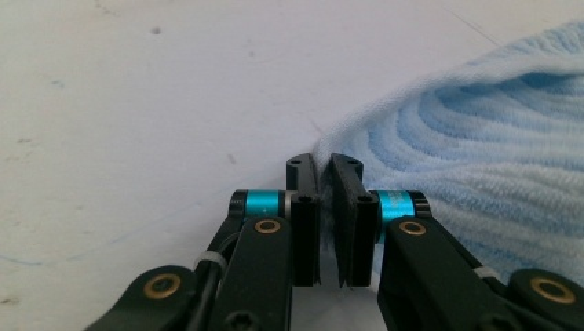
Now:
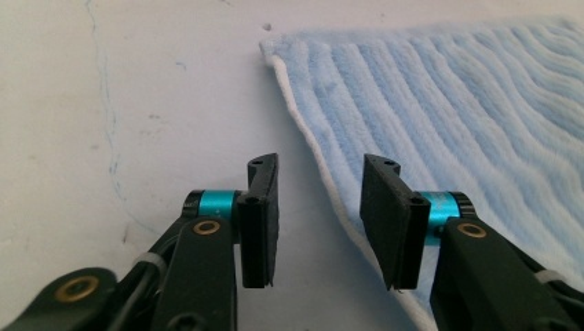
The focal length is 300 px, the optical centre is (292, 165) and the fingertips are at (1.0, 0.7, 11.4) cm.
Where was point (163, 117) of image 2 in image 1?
[34, 140]
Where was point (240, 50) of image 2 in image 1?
[126, 58]
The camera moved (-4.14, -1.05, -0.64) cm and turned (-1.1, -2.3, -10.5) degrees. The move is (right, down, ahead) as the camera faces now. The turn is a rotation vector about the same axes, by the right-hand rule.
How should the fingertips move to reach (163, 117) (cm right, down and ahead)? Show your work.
In image 1: (34, 140)
Lens distortion: small
Without the rotation = (34, 140) rotated by (1.1, 2.3, 10.5) degrees = (62, 91)
Parallax in x = 62 - 163 = -101 px
Pixels from centre = 62 - 292 = -230 px
Depth = (focal length × move right - pixels from centre × move ahead) / parallax = (300 × (-4.14) - (-230) × (-0.64)) / (-101) = (-1242 - 147.2) / (-101) = -1389.2 / (-101) = 13.8 cm
Right of the camera = (x - centre x) × depth / focal length = (163 - 292) × 13.8 / 300 = -5.9 cm
Down from the camera = (y - centre y) × depth / focal length = (117 - 165) × 13.8 / 300 = -2.2 cm
Offset = (right, down, depth) - fingertips = (-5.9, -2.2, 13.8) - (1.0, 0.7, 11.4) = (-6.9, -2.9, 2.4) cm
Would closing now pinch that exact spot? no
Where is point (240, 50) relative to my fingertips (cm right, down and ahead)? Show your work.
In image 1: (126, 58)
Lens distortion: small
Without the rotation = (126, 58) rotated by (1.1, 2.3, 10.5) degrees = (162, 27)
Parallax in x = 162 - 240 = -78 px
Pixels from centre = 162 - 292 = -130 px
Depth = (focal length × move right - pixels from centre × move ahead) / parallax = (300 × (-4.14) - (-130) × (-0.64)) / (-78) = (-1242 - 83.2) / (-78) = -1325.2 / (-78) = 17.0 cm
Right of the camera = (x - centre x) × depth / focal length = (240 - 292) × 17.0 / 300 = -2.9 cm
Down from the camera = (y - centre y) × depth / focal length = (50 - 165) × 17.0 / 300 = -6.5 cm
Offset = (right, down, depth) - fingertips = (-2.9, -6.5, 17.0) - (1.0, 0.7, 11.4) = (-3.9, -7.2, 5.6) cm
Would closing now pinch that exact spot? no
